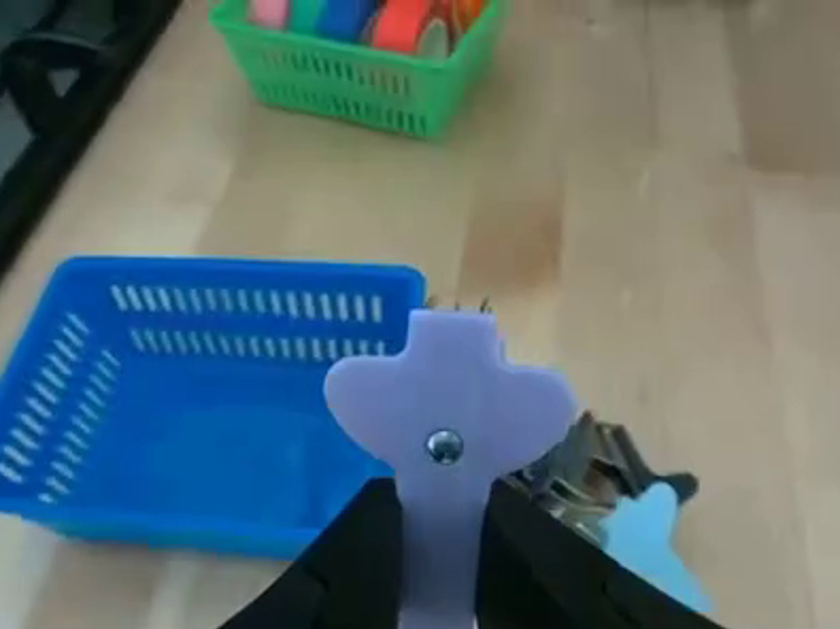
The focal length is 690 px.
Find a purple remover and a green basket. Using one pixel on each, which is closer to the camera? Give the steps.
Purple remover: at (458, 415), depth ~ 9.4 cm
Green basket: at (377, 88), depth ~ 37.7 cm
Comparison: 9.4 < 37.7
Closer to the camera: purple remover
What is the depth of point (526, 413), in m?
0.093
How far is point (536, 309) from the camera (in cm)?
32.1
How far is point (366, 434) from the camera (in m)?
0.096
